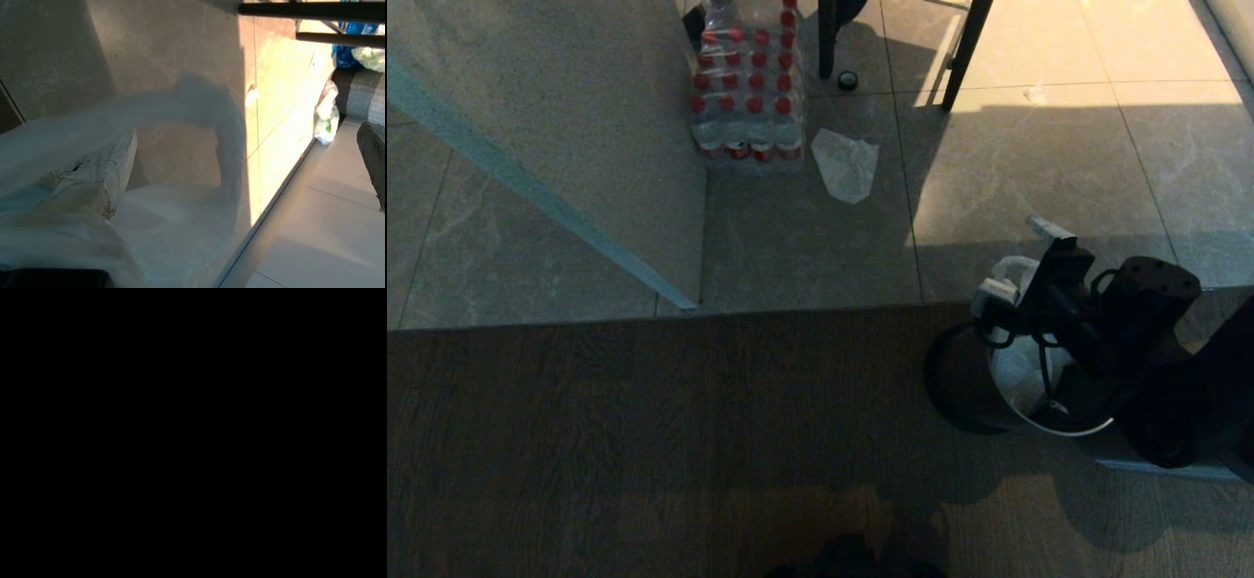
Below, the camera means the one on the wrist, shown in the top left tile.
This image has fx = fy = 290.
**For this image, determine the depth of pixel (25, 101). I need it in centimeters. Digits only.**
39.8

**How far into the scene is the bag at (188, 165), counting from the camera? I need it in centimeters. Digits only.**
71.8

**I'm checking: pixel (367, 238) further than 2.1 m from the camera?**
No

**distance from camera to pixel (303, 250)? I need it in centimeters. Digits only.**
107.1

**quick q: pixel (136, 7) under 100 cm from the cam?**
Yes

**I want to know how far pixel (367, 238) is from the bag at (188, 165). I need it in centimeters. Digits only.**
83.0

